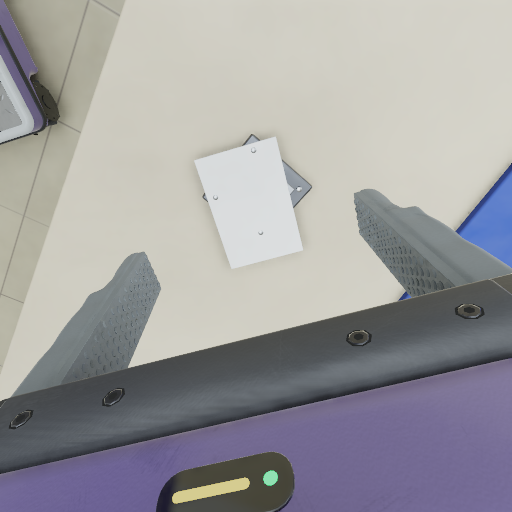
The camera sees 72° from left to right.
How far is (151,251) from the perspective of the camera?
286 mm

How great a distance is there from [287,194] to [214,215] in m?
0.057

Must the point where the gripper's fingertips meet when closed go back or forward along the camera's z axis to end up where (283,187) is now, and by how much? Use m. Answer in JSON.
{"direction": "forward", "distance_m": 0.074}

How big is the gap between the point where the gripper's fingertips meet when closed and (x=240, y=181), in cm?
8.6

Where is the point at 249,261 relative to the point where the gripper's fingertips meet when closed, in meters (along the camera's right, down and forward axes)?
(-0.003, 0.011, 0.098)

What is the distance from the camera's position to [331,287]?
0.304 m

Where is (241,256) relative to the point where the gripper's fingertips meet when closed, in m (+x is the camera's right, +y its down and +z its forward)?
(-0.010, 0.007, 0.096)

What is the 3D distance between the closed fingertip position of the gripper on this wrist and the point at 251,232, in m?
0.089

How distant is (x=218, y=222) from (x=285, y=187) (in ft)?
0.187

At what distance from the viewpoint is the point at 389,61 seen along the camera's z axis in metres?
0.234

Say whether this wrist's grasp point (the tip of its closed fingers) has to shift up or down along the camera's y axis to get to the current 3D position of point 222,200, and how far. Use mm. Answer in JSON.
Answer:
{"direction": "up", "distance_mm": 34}

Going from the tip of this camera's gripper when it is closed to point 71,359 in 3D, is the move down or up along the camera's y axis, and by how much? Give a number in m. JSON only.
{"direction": "down", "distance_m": 0.039}

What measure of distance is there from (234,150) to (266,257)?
8.6 cm

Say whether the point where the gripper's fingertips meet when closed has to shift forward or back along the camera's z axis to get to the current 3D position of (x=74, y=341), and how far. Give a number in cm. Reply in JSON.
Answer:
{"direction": "back", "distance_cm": 6.7}

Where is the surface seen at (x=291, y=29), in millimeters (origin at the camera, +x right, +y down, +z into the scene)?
(23, -144, 224)

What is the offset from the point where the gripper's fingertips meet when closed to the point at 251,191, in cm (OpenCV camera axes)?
(-0.1, -4.1, 7.5)

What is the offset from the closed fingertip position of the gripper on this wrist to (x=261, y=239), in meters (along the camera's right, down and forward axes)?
(0.006, -0.006, 0.091)

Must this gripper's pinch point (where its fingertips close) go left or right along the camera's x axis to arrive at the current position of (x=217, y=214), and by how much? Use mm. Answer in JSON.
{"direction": "left", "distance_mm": 27}

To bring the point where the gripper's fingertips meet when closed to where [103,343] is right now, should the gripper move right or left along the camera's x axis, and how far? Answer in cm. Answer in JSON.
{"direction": "left", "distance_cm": 5.2}

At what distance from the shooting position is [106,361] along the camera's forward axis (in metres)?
0.125
